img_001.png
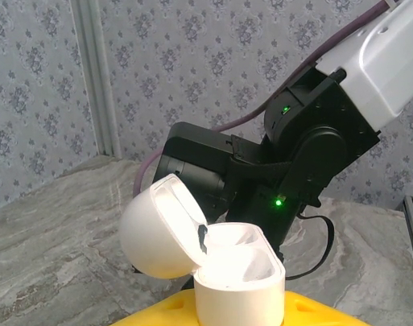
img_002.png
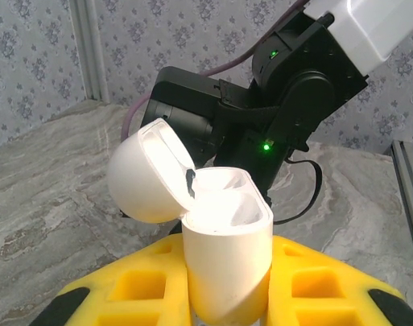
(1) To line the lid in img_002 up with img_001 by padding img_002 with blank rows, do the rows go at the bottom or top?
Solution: top
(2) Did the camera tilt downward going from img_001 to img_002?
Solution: yes
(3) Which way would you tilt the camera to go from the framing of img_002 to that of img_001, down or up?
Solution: up
